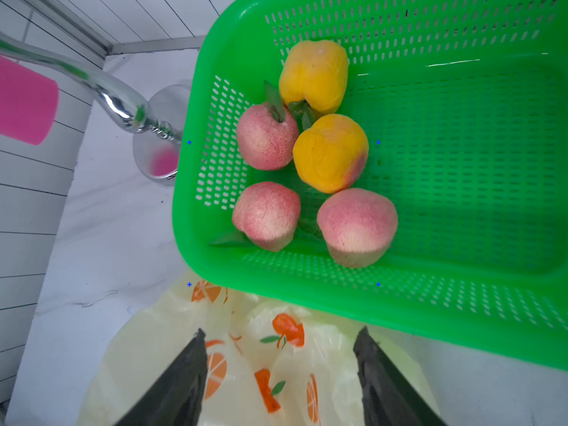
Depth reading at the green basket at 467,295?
I'd estimate 6.9 in.

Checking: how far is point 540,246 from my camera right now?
Its depth is about 8.1 in.

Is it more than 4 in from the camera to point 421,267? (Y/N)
Y.

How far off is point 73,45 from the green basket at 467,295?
It comes to 28.6 in.

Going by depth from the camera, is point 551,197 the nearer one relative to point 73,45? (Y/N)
Y.

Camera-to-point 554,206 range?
About 8.1 in.

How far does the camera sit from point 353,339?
Estimated at 7.4 in.

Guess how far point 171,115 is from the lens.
14.0 in from the camera.

